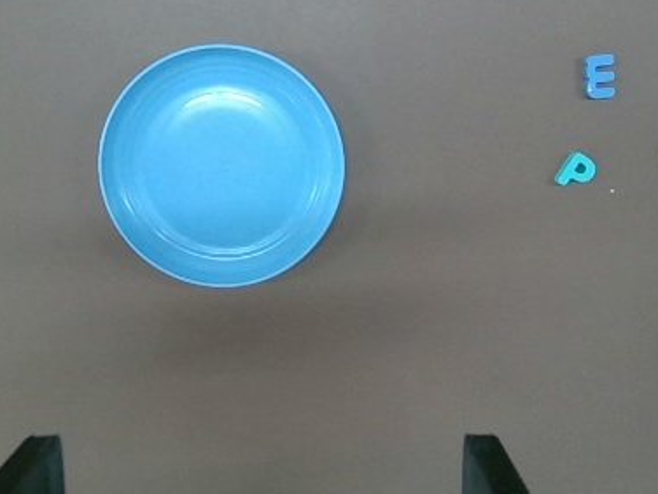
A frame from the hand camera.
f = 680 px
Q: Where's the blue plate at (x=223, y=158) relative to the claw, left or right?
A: left
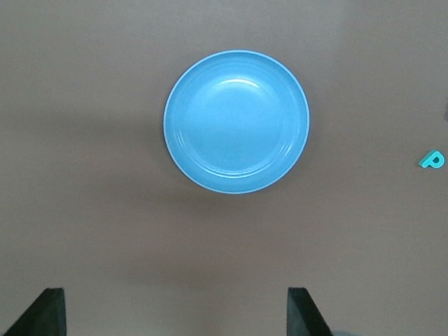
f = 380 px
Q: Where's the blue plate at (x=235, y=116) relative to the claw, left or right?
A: right
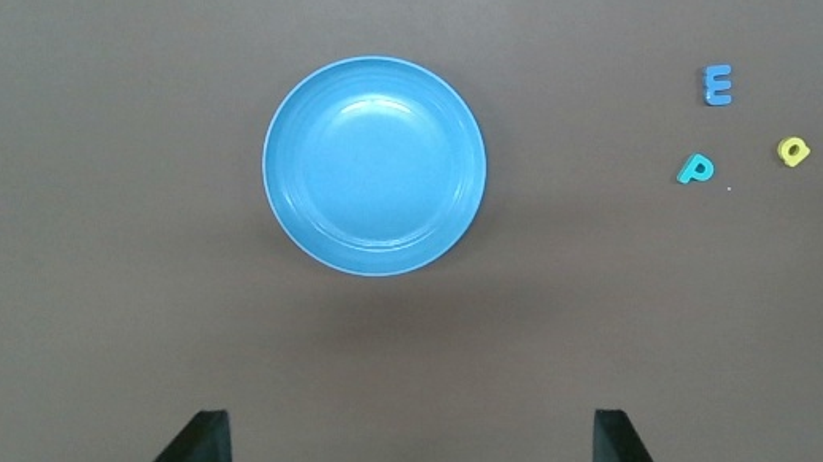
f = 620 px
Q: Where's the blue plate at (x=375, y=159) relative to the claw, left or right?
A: left
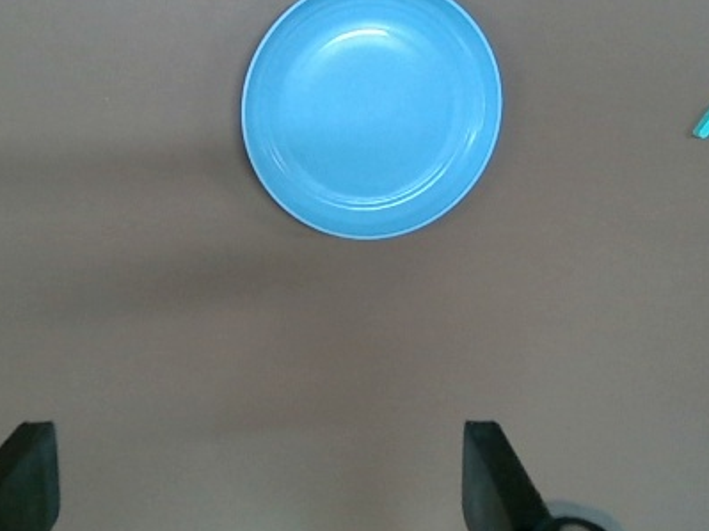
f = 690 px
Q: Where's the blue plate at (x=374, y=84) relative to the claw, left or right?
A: right
